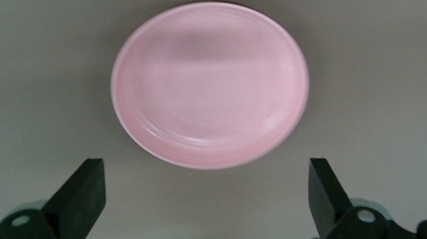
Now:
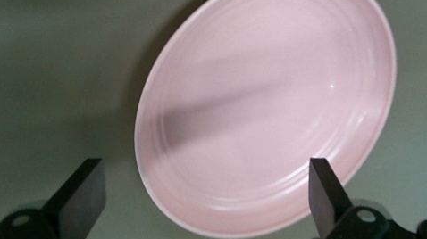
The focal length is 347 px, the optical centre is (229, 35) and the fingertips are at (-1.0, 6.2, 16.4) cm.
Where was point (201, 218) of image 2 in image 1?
[142, 135]
